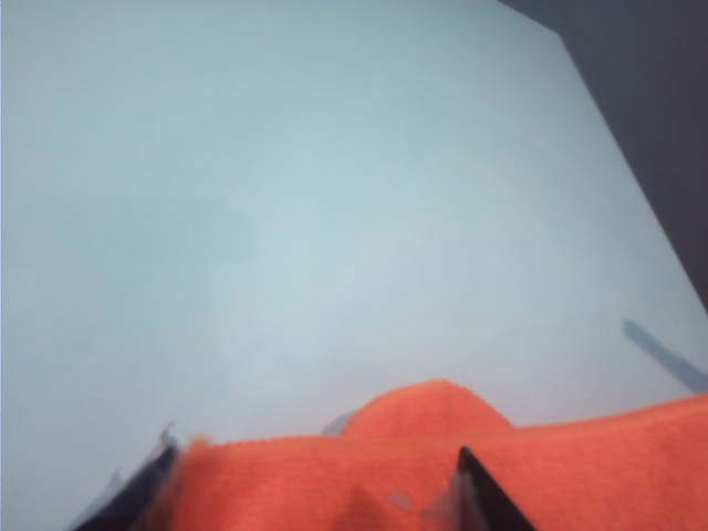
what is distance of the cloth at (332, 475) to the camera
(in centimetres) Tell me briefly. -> The camera is separated from the cloth at (332, 475) by 13.8 cm.
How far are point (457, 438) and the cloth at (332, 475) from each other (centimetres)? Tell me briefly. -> The straight-line distance between point (457, 438) and the cloth at (332, 475) is 4.5 cm.
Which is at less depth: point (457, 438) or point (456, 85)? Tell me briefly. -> Weighing point (457, 438) against point (456, 85) for camera distance, the nearer is point (457, 438).
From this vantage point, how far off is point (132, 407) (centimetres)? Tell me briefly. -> Seen from the camera, point (132, 407) lies at a depth of 14.4 cm.
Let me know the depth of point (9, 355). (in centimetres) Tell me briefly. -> The depth of point (9, 355) is 13.9 cm.
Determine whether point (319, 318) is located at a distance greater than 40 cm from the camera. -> no
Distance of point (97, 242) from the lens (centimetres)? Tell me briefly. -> Looking through the camera, point (97, 242) is about 17.6 cm away.
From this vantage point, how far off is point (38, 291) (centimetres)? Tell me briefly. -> Point (38, 291) is at a depth of 15.5 cm.
